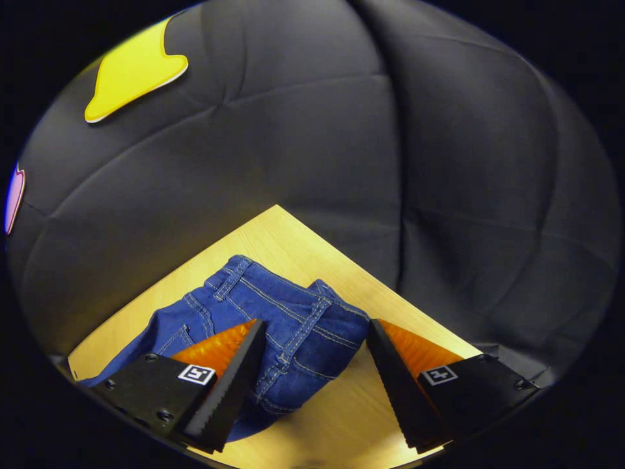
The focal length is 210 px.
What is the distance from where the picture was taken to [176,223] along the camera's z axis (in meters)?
0.285

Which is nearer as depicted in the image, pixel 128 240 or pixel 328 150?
pixel 128 240

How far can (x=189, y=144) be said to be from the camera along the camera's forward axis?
0.747 ft

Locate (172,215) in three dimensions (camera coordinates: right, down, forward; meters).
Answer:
(-0.218, -0.034, 0.271)

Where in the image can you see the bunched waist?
(280, 306)

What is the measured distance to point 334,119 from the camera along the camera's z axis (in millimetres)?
330

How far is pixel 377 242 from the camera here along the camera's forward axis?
1.687 feet

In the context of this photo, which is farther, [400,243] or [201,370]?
[400,243]

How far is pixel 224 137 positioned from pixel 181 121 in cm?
7.3

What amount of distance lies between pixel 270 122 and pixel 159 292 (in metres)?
0.392

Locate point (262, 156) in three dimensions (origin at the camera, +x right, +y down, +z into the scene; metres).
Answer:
(-0.081, -0.146, 0.313)

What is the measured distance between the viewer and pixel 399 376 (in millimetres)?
73

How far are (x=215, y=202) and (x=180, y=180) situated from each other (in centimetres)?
7.7

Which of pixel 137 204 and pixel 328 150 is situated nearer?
pixel 137 204

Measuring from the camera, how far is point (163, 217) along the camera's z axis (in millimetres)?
262

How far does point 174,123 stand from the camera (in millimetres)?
193

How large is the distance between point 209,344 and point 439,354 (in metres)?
0.132

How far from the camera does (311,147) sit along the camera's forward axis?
0.352 metres
